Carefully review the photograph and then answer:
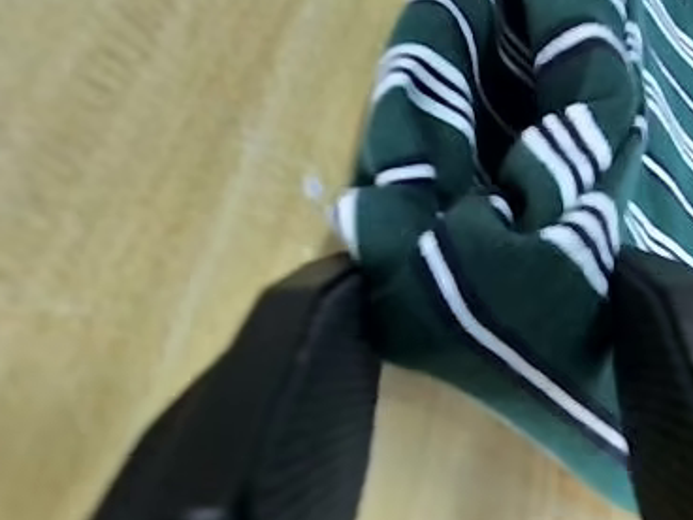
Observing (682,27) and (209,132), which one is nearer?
(209,132)

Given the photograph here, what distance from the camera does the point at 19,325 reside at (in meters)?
0.101

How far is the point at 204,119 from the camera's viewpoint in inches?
4.36

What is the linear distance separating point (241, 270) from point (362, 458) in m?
0.043

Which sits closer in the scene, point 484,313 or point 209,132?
point 484,313

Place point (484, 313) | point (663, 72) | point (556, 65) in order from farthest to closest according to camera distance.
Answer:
point (663, 72), point (556, 65), point (484, 313)

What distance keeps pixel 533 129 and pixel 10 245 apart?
3.46 inches

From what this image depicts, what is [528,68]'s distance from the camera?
4.38 inches

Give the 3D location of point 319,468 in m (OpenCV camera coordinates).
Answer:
(-0.003, 0.025, 0.071)

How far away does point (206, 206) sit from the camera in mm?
109

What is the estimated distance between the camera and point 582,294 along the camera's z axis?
0.257 ft

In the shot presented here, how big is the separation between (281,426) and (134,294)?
0.053 metres

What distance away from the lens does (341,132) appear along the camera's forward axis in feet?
0.399

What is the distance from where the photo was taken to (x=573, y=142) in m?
0.093

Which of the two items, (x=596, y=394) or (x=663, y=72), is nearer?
(x=596, y=394)

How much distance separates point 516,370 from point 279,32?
82 mm

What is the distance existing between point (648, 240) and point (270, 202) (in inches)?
4.28

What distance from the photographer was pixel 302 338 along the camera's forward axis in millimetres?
70

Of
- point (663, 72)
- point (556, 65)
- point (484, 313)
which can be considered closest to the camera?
point (484, 313)

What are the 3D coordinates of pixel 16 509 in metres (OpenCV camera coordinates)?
(-0.049, 0.037, 0.099)

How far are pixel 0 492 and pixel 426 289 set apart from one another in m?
0.072

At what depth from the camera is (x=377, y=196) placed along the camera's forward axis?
0.300ft

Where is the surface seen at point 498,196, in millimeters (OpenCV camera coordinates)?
(24, -10, 88)
